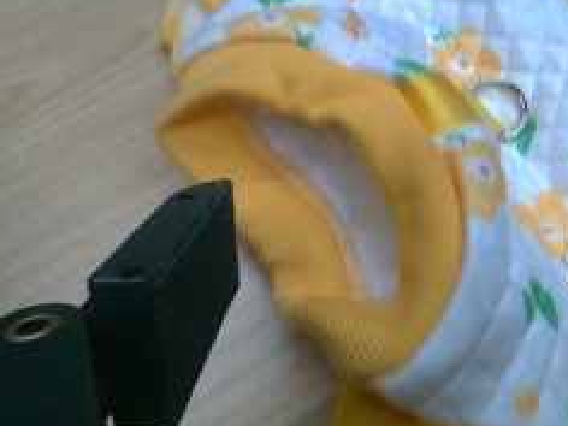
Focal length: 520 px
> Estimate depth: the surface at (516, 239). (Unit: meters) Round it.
I'd say 0.13 m.
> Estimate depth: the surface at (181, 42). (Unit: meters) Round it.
I'd say 0.21 m.
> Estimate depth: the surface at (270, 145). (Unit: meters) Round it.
I'd say 0.16 m.
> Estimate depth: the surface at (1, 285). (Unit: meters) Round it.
I'd say 0.17 m.
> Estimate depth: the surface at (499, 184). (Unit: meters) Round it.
I'd say 0.13 m.
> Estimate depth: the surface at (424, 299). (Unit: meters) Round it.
I'd say 0.12 m.
